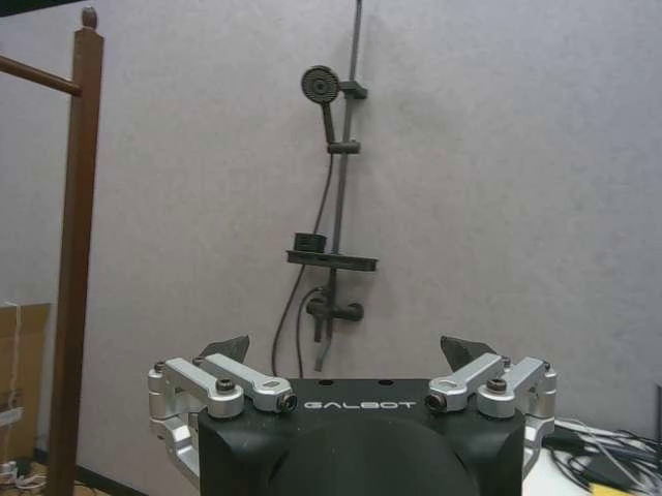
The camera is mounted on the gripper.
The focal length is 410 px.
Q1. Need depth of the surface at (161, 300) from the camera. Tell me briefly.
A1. I'd estimate 1.65 m.

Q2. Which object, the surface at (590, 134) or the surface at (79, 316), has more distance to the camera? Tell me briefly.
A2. Farther: the surface at (590, 134)

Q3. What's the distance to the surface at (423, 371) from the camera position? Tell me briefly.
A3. 1.25 m from the camera.

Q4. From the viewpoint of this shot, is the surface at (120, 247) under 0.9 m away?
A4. no

